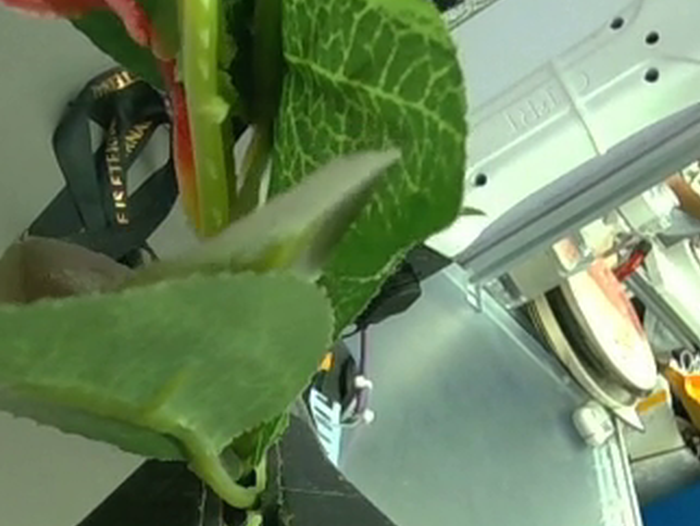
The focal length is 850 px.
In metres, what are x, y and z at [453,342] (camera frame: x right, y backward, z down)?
(0.097, -0.838, 0.077)

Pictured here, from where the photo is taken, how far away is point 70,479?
412mm

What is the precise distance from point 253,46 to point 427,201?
0.024 meters

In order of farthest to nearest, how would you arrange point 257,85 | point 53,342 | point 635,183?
point 635,183 > point 257,85 > point 53,342

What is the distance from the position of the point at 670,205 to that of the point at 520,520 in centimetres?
35.9

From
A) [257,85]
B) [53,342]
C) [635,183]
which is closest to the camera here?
[53,342]

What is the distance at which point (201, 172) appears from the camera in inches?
3.46

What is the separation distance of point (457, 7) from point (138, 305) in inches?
2.81

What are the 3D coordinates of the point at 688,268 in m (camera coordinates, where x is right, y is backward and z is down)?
(0.552, -1.479, 0.011)

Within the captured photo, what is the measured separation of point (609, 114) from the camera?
0.484 meters

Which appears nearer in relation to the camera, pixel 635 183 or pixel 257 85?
pixel 257 85

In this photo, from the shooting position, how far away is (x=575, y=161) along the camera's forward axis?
0.497 meters

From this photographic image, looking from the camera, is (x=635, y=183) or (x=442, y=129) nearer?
(x=442, y=129)

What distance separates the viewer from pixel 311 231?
3.13 inches

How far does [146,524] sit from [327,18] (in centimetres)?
5.3

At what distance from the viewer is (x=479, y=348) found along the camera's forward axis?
2.881 feet

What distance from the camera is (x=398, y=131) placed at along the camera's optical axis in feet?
0.269

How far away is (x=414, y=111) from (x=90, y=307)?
3.5 cm

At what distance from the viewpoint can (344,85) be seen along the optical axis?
0.270ft

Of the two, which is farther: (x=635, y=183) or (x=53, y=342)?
(x=635, y=183)

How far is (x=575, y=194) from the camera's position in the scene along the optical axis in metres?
0.879

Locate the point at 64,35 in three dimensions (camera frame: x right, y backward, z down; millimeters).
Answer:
(-210, -608, -167)

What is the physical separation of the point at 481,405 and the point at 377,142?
2.487ft
